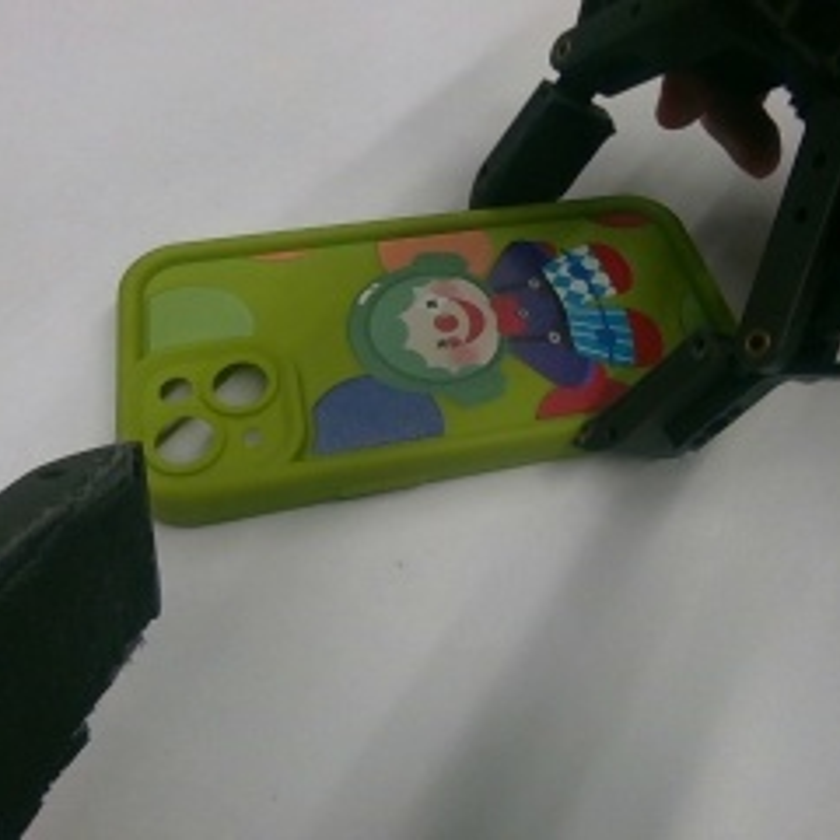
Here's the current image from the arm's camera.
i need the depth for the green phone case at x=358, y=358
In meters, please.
0.181
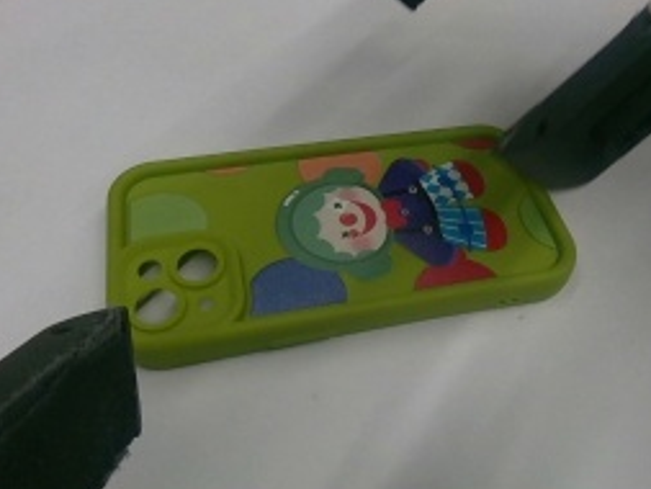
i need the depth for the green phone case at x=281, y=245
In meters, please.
0.181
